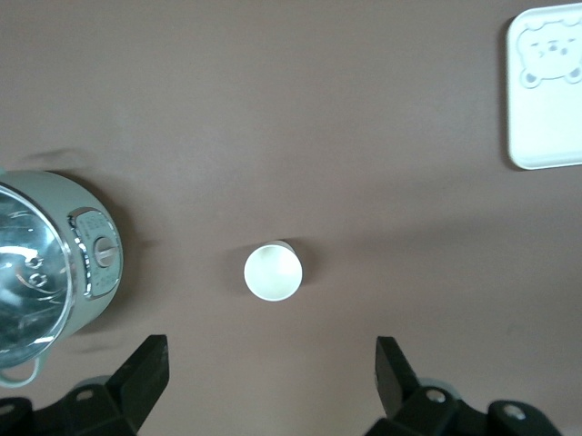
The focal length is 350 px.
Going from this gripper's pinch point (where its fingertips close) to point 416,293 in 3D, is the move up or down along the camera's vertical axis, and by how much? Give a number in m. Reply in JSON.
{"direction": "down", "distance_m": 0.052}

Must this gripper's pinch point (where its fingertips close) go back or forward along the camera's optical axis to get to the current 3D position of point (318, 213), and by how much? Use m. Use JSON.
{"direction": "forward", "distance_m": 0.375}

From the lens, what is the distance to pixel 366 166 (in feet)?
1.733

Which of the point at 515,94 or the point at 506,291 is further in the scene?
the point at 506,291

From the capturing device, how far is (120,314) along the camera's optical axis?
565mm

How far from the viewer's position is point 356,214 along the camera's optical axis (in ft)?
1.768

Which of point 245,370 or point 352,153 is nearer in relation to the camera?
point 352,153

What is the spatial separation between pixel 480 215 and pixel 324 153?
0.259m

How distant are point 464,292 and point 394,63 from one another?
0.366 m

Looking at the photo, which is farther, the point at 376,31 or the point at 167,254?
the point at 167,254

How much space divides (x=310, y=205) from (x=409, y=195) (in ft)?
0.495

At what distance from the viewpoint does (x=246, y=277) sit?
48.0 cm

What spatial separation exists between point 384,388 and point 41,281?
1.756ft

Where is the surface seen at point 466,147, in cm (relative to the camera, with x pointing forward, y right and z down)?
(52.3, 25.7, -11.1)

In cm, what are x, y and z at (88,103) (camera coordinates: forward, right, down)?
(51.8, -30.4, -17.6)

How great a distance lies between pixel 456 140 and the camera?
521mm

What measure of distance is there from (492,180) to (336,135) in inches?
9.70

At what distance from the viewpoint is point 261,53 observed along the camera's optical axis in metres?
0.506

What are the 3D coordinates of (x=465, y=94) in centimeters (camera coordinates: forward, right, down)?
(51.2, 25.1, -18.6)

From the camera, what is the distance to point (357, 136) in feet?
1.713

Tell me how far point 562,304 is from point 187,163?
62.8 cm

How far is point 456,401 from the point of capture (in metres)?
0.103

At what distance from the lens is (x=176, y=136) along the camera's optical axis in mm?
524

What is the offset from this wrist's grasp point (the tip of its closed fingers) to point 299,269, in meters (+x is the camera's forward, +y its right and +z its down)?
(0.313, 0.018, 0.002)

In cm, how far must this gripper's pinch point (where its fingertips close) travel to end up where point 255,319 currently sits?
41.5
